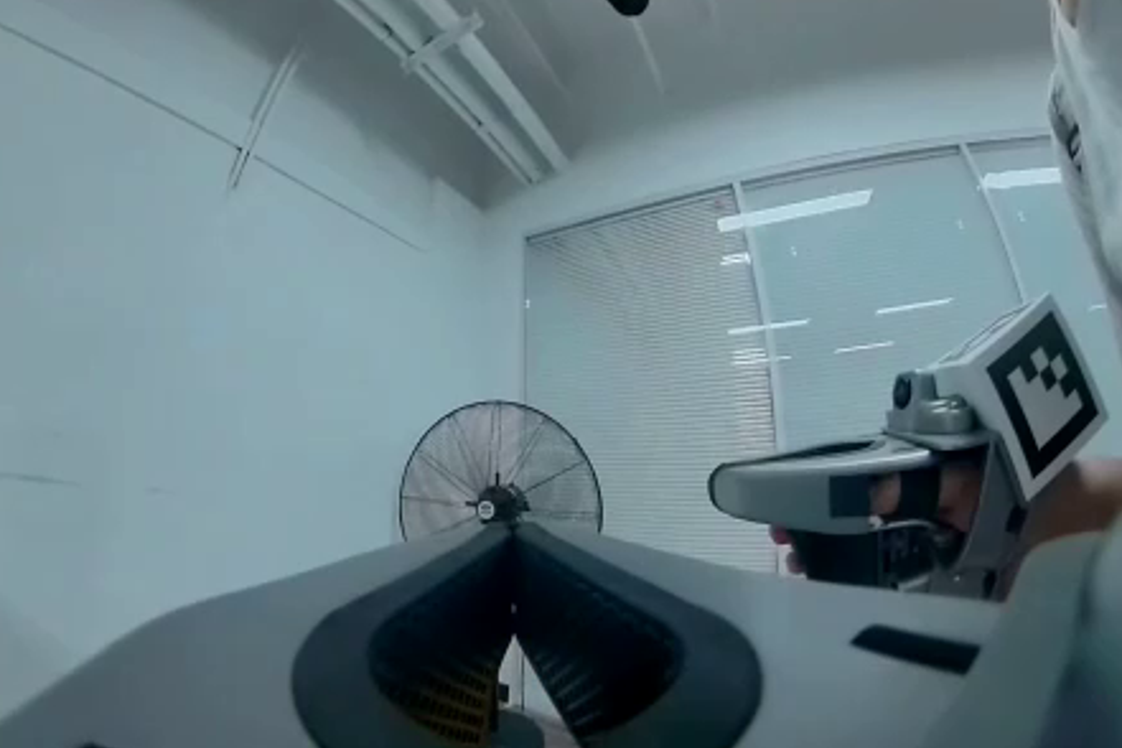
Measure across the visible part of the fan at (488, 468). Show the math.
Physical size: about 69.0 cm
Edge pixels: (406, 472), (589, 464)
Size in pixels = sqrt((589 - 406)^2 + (472 - 464)^2) = 183 px
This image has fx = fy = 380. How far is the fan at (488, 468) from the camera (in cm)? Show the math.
Depth = focal length * physical size / size in pixels = 380 * 69.0 / 183 = 143.3 cm
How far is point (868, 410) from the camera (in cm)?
114.4
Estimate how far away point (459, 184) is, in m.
2.251
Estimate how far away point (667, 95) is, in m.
1.922
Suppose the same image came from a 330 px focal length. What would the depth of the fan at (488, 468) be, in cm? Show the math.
Depth = focal length * physical size / size in pixels = 330 * 69.0 / 183 = 124.4 cm
